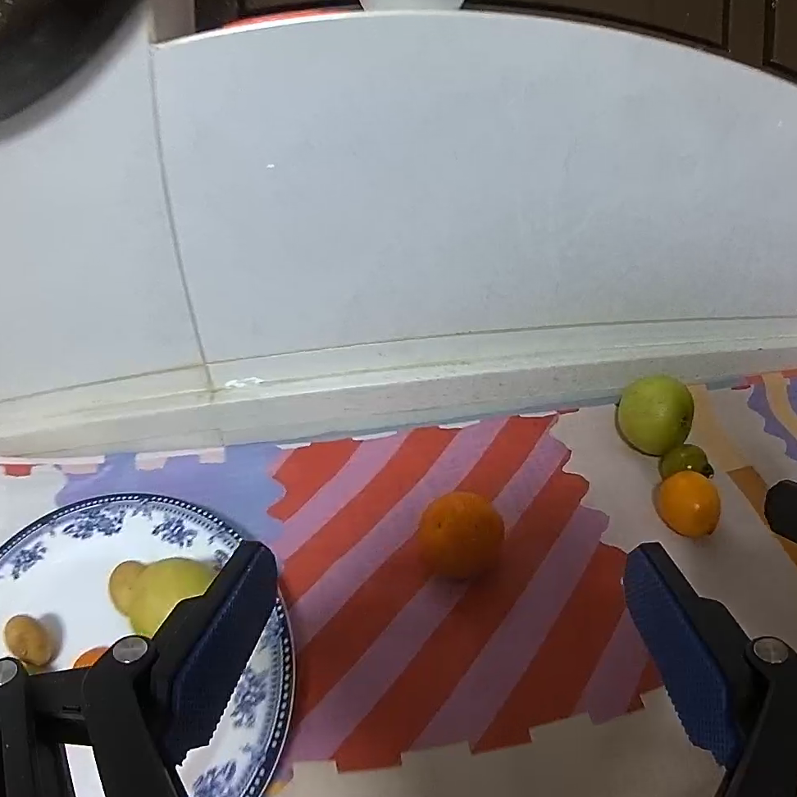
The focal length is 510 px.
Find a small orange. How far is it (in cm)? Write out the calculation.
Location: (462, 530)
Endpoints: (449, 577), (470, 492)
Apparent size = √((470 - 449)² + (577 - 492)²) = 88 px
Physical size ≈ 4.0 cm
Distance from the camera = focal length · physical size / apparent size = 510 · 4.0 / 88 = 23.2 cm
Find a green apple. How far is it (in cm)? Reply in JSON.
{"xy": [653, 416], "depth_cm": 28.1}
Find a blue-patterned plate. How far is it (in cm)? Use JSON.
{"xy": [52, 571], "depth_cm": 20.9}
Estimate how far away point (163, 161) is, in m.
0.199
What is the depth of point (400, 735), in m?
0.172
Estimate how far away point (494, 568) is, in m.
0.239
